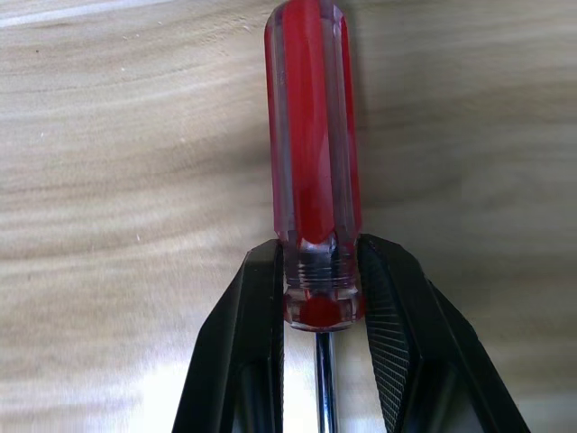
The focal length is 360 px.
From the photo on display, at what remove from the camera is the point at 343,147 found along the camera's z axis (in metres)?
0.09

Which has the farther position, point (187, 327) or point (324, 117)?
point (187, 327)

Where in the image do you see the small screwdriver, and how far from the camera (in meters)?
[314,135], 0.090 meters

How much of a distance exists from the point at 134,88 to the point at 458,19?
0.359ft

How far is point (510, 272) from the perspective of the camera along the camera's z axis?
0.345 ft

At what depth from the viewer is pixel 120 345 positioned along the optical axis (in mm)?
116

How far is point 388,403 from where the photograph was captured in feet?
0.25

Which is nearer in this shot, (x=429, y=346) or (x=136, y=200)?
(x=429, y=346)

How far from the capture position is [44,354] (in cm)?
11.7

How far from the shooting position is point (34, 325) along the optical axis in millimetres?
118

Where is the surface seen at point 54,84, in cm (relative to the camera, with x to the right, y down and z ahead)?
(-8.2, -4.8, 12.4)

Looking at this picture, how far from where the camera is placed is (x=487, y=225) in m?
0.11

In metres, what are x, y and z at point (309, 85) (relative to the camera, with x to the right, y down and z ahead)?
(0.006, -0.034, 0.090)

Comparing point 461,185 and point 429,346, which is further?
point 461,185

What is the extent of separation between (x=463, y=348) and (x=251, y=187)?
7.8cm

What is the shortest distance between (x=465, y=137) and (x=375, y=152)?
0.03 metres

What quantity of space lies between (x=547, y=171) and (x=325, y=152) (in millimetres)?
72

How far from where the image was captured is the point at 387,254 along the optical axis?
0.08 meters
